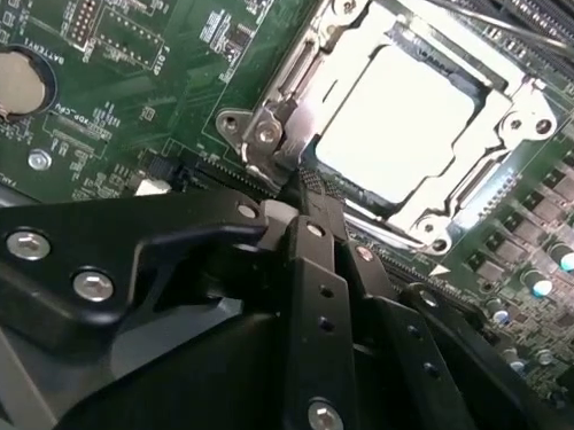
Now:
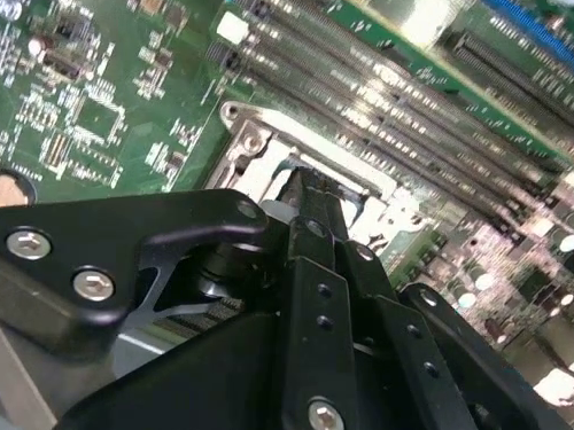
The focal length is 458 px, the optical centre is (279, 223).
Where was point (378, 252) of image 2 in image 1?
[493, 168]
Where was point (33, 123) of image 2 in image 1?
out of view
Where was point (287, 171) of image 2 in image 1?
[390, 48]
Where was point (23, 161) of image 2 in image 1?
[40, 35]
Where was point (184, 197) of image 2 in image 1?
on the gripper
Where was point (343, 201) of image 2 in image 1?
[460, 92]
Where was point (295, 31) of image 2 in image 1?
out of view
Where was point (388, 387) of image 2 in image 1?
on the gripper
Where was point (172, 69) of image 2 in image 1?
out of view
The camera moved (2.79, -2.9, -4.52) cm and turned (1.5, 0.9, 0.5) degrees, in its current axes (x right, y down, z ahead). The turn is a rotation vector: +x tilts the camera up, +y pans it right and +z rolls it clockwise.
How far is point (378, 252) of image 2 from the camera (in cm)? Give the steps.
Match in image 1: (493, 168)
Lens distortion: small
With the camera's turn undone = (493, 168) rotated by (-1.5, -0.9, -0.5) degrees = (483, 179)
Parallax in x = 483 - 378 = 105 px
Pixels from centre = 483 - 279 = 204 px
Depth = (focal length × move right - pixels from centre × move ahead) / parallax = (458 × 2.79 - 204 × (-4.52)) / 105 = (1277.82 - (-922.08)) / 105 = 2199.9 / 105 = 21.0 cm
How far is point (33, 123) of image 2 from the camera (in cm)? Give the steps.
Match in image 1: out of view, so can't triangulate
Depth by eye ≈ 18.2 cm
